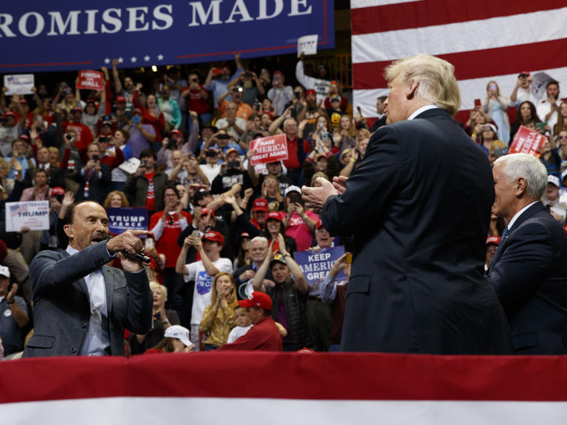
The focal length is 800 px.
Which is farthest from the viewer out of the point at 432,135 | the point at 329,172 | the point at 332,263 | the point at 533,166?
the point at 329,172

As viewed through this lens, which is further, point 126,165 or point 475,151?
point 126,165

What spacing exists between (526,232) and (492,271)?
214 millimetres

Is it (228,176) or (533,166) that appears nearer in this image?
(533,166)

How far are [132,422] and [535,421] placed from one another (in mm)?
960

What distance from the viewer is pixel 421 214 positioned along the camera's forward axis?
8.32ft

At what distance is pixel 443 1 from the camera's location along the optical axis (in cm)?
1358

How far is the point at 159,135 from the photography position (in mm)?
13657

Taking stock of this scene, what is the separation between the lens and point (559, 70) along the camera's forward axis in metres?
12.5

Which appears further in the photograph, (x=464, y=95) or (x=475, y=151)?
(x=464, y=95)

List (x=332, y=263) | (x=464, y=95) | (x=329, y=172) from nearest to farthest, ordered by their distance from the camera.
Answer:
(x=332, y=263)
(x=329, y=172)
(x=464, y=95)

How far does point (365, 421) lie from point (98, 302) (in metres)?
2.10

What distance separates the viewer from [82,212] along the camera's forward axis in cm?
387

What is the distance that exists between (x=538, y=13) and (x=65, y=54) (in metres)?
9.03

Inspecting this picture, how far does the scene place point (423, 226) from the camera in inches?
99.0

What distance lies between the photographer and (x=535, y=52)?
503 inches

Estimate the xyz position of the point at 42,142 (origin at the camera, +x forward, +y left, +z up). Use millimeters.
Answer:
(13603, 4103, 1192)

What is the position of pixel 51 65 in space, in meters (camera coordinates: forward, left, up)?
(16.03, 4.65, 2.95)

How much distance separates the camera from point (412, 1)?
13.7m

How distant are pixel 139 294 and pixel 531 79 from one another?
9.83m

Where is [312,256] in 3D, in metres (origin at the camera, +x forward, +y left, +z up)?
(8.52, -0.31, -0.47)

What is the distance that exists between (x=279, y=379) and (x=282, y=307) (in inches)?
256

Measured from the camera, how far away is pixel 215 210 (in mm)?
10055
